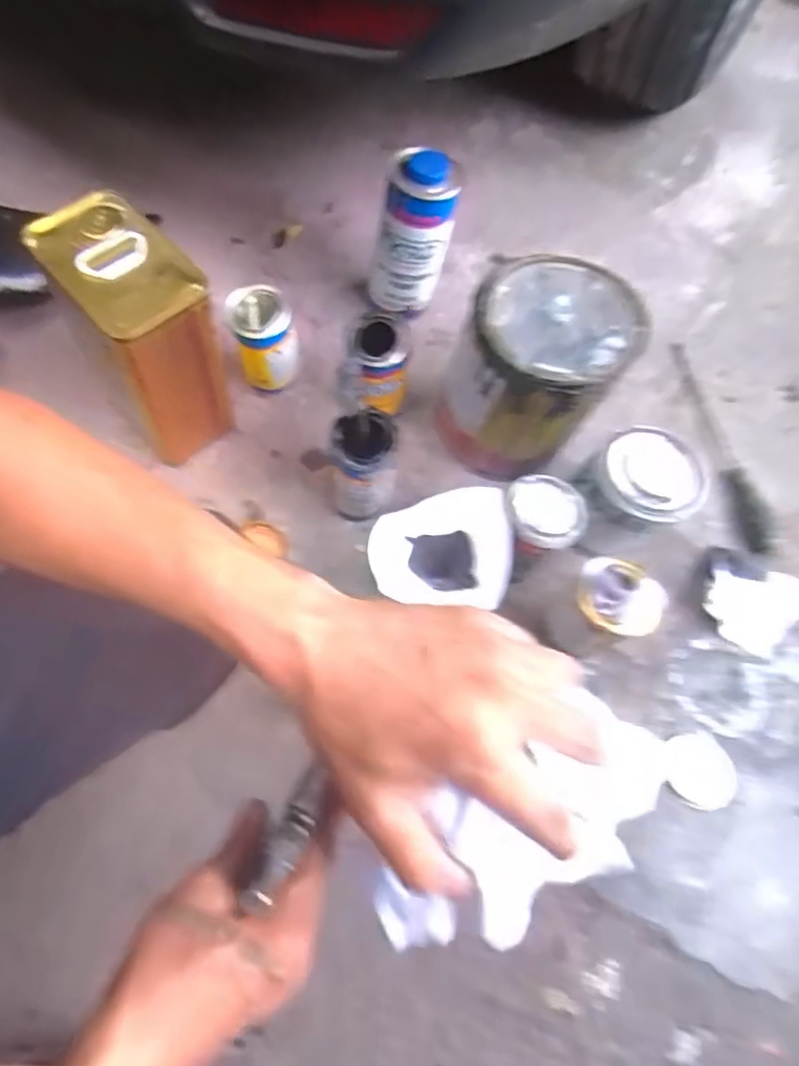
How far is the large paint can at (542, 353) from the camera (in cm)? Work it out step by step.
Opposite edges: (605, 267), (451, 450)
Real size ≈ 25.8 cm
Apparent size = √((605 - 451)² + (450 - 267)²) = 239 px
Focal length ≈ 630 px
Depth = focal length × real size / apparent size = 630 × 25.8 / 239 = 68.0 cm
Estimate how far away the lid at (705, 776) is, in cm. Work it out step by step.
Opposite edges: (701, 731), (701, 811)
Real size ≈ 7.9 cm
Apparent size = 811 - 731 = 80 px
Depth = focal length × real size / apparent size = 630 × 7.9 / 80 = 62.2 cm
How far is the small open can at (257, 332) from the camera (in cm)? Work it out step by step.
Opposite edges: (248, 285), (282, 390)
Real size ≈ 13.4 cm
Apparent size = √((282 - 248)² + (390 - 285)²) = 110 px
Depth = focal length × real size / apparent size = 630 × 13.4 / 110 = 76.7 cm
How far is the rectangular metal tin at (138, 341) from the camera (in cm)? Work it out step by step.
Opposite edges: (77, 199), (226, 435)
Real size ≈ 30.4 cm
Apparent size = √((226 - 77)² + (435 - 199)²) = 279 px
Depth = focal length × real size / apparent size = 630 × 30.4 / 279 = 68.6 cm
